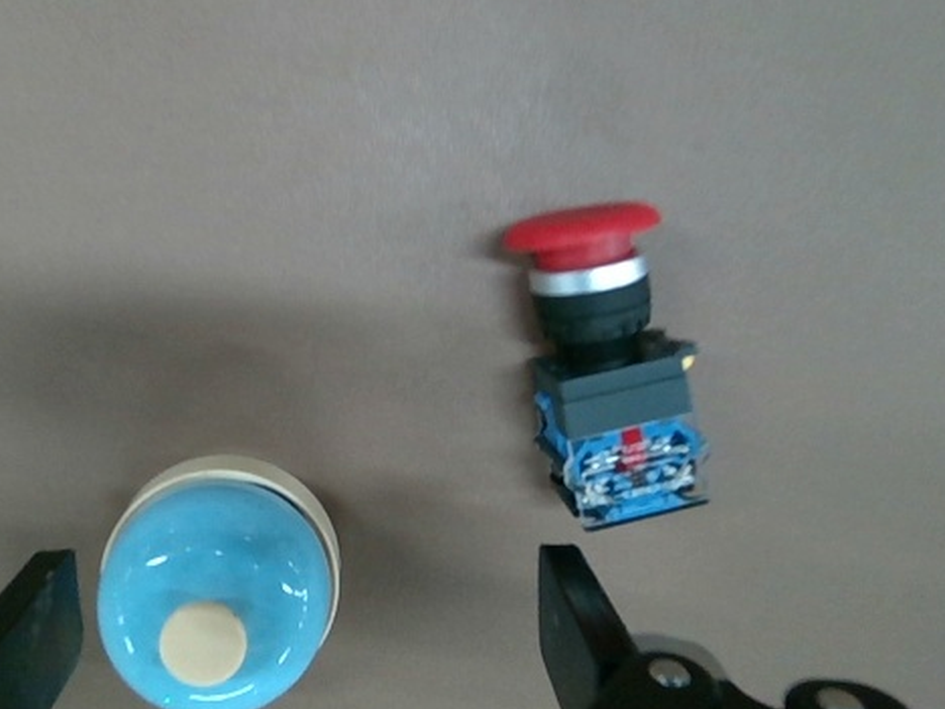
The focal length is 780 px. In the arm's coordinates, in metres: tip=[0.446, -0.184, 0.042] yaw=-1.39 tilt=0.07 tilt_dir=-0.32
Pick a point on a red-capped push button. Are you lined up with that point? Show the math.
Red-capped push button: at (590, 235)
Going straight down, the gripper lands at: (311, 514)
Gap right in the picture: about 0.065 m
Gap up in the picture: about 0.067 m
Picture right, in the arm's axes = (cos(yaw), sin(yaw)) = (cos(-1.39), sin(-1.39)) = (0.180, -0.984)
Picture up, in the arm's axes = (-sin(yaw), cos(yaw)) = (0.984, 0.180)
Move = gap right * picture right + gap up * picture up = 0.065 * (0.180, -0.984) + 0.067 * (0.984, 0.180) = (0.078, -0.052) m
Target = tip + move = (0.446, -0.184) + (0.078, -0.052) = (0.524, -0.236) m
Distance to move = sqrt(0.078^2 + (-0.052)^2) = 0.094 m
Lined up (within 0.02 m)? 0.094 >= 0.02, so no
